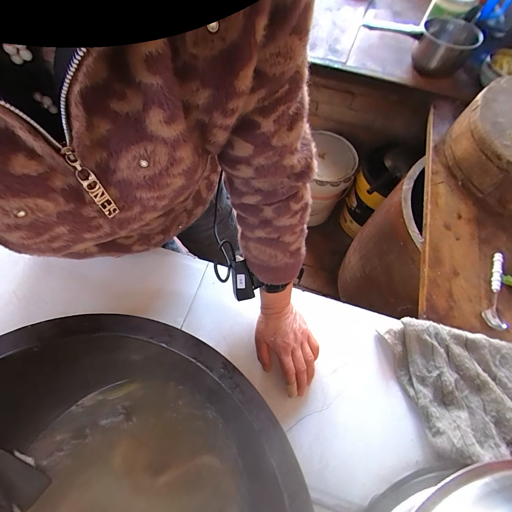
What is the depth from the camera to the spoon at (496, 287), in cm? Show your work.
Opposite edges: (494, 253), (499, 331)
Physical size across the line of sight ≈ 15.3 cm
Size in pixels = √((499 - 494)² + (331 - 253)²) = 78 px
Focal length ≈ 270 px
Depth = focal length × physical size / size in pixels = 270 × 15.3 / 78 = 53.0 cm
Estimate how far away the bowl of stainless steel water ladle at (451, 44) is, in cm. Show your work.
Opposite edges: (414, 45), (479, 45)
Physical size across the line of sight ≈ 19.1 cm
Size in pixels = 479 - 414 = 65 px
Depth = focal length × physical size / size in pixels = 270 × 19.1 / 65 = 79.3 cm
